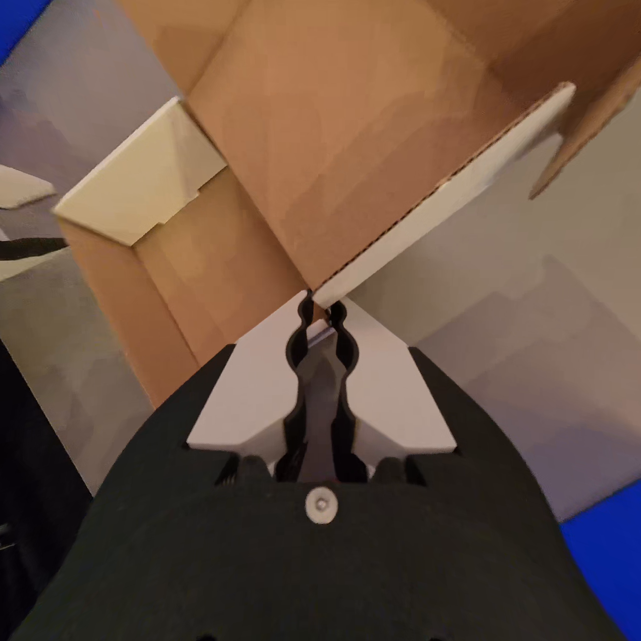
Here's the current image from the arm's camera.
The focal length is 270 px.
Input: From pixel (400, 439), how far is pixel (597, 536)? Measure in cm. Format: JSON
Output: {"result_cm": 16.1}
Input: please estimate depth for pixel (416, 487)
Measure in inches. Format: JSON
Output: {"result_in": 2.1}
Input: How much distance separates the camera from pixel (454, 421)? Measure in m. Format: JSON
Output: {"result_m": 0.069}
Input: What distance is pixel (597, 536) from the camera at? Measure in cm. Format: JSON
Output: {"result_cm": 13.5}
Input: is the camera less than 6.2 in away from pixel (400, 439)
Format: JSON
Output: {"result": true}
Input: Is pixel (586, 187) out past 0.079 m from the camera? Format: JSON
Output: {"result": true}
